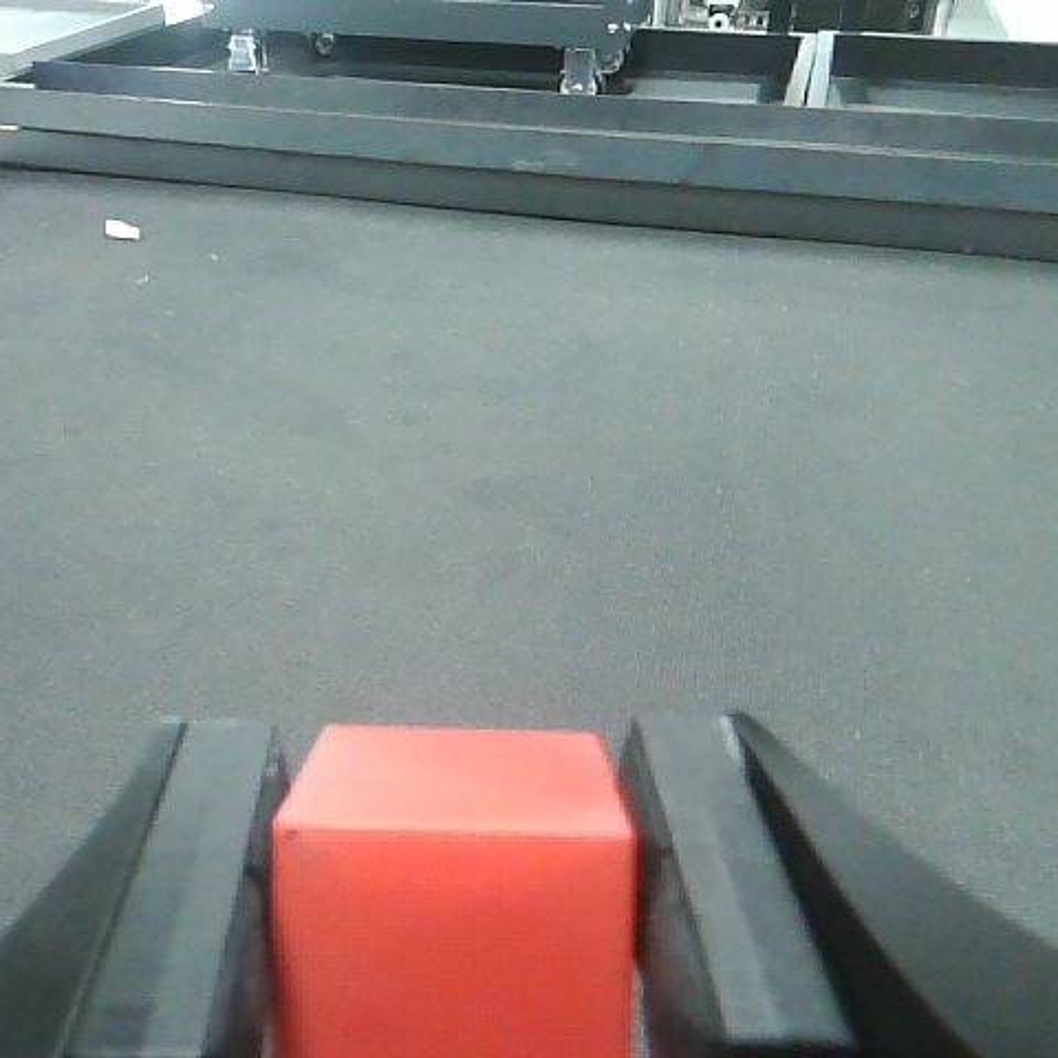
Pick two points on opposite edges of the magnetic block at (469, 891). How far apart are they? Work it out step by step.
Real size ≈ 3.1 cm
Edge pixels: (274, 891), (633, 891)
Size in the image = 633 - 274 = 359 px
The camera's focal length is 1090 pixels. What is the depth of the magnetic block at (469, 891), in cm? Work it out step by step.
Distance from the camera = focal length × real size / size in the image = 1090 × 3.1 / 359 = 9.4 cm
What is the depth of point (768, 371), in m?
0.746
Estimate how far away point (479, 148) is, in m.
0.979
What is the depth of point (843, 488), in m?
0.625
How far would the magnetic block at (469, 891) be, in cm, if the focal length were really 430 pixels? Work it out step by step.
Distance from the camera = focal length × real size / size in the image = 430 × 3.1 / 359 = 3.7 cm
